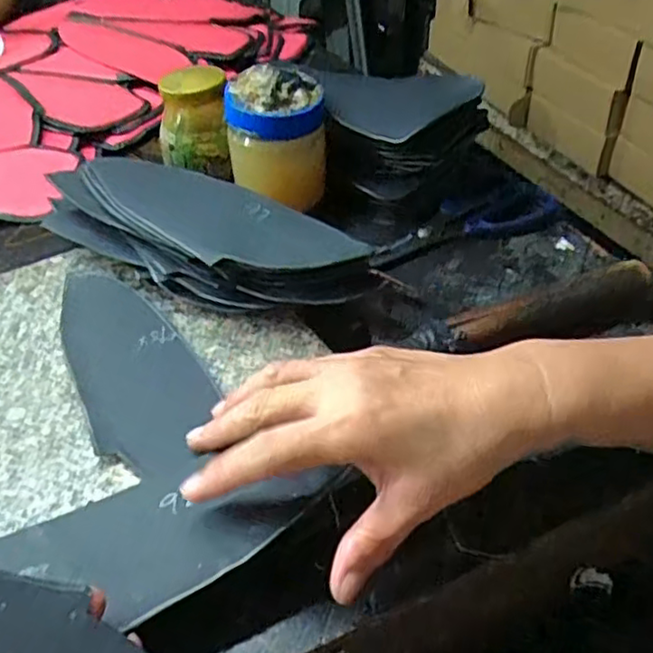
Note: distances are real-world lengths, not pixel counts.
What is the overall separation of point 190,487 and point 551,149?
1.06m

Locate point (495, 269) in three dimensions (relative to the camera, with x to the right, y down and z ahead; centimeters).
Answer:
(12.0, -4.1, 46.0)

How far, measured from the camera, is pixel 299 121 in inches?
18.54

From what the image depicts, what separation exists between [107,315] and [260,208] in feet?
0.39

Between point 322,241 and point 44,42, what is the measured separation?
0.57 m

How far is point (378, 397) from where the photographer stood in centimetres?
27.5

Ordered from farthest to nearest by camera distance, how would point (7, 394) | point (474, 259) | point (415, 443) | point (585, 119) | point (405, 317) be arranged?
point (585, 119) → point (474, 259) → point (405, 317) → point (7, 394) → point (415, 443)

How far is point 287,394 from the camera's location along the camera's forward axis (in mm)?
297

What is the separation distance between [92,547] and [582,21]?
108.3 cm

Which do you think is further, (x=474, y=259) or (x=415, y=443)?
(x=474, y=259)

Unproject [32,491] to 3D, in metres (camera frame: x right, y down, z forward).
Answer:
(-0.145, 0.081, 0.319)

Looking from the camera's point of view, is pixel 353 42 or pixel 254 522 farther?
pixel 353 42

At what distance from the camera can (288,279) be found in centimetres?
37.5

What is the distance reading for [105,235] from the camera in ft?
1.44

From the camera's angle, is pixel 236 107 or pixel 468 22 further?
pixel 468 22

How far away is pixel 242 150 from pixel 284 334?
176 millimetres

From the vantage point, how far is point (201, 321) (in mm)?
407

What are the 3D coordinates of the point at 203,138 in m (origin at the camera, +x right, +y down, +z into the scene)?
(-0.100, -0.153, 0.526)

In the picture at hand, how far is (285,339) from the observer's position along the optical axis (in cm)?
39.3

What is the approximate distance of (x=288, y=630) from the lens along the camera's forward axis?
282 mm

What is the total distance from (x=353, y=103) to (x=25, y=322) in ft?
1.01

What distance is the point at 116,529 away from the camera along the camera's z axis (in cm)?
29.5

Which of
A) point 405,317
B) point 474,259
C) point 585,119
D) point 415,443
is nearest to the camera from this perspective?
point 415,443
